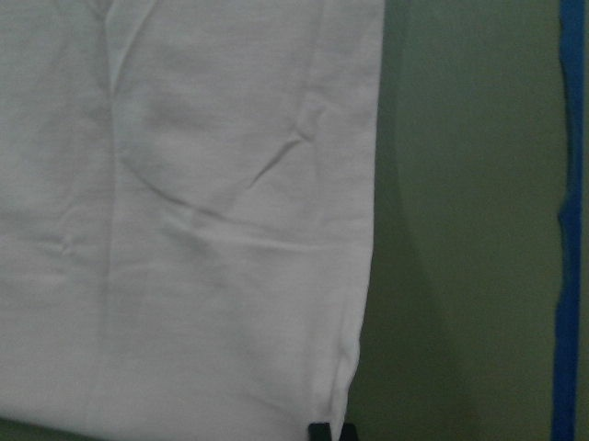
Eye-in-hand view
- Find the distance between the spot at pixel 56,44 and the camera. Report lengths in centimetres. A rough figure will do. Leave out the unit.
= 18
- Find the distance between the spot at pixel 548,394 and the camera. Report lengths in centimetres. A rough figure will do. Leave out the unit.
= 18
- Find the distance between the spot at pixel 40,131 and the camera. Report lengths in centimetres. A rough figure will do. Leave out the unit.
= 18
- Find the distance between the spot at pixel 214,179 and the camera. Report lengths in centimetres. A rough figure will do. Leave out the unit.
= 18
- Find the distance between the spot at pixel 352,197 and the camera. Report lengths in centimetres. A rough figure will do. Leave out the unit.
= 18
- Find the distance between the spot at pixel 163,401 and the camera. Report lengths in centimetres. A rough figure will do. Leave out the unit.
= 18
